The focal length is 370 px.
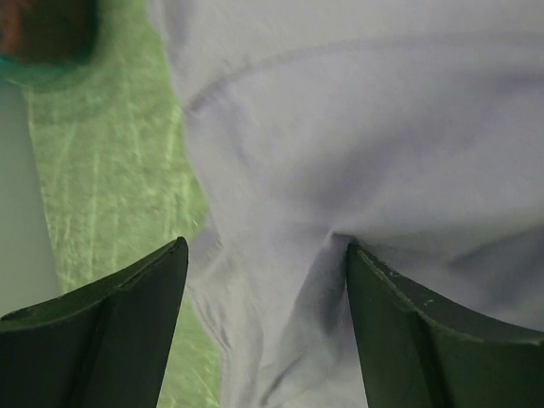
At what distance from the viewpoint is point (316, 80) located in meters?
0.164

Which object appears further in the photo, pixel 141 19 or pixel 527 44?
pixel 141 19

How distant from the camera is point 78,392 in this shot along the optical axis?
7.3cm

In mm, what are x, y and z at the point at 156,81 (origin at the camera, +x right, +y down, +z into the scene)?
(-77, -81, 247)

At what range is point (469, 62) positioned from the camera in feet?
0.419

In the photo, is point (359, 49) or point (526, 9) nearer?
point (526, 9)

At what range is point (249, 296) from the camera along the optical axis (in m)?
0.223

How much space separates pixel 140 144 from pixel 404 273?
20.4cm

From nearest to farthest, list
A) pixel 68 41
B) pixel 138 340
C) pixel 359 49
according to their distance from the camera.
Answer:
pixel 138 340
pixel 359 49
pixel 68 41

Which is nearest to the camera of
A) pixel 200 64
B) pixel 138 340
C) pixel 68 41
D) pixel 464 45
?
pixel 138 340

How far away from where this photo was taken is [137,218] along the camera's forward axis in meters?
0.293

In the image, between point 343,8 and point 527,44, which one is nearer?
point 527,44

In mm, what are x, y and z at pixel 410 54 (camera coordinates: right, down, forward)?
(53, -57, 140)

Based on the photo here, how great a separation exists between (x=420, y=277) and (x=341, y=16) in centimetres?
11.6

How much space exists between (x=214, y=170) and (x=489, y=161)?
131 millimetres

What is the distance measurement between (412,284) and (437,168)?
0.058 meters

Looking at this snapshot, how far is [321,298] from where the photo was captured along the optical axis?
0.581 ft

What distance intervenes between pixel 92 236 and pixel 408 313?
33.1 centimetres

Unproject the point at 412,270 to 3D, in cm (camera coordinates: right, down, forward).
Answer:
(6.1, 2.8, 15.7)

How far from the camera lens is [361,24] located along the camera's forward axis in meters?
0.151

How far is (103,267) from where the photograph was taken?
345 mm

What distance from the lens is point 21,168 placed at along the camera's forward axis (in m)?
0.421

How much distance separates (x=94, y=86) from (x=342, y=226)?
0.238 metres
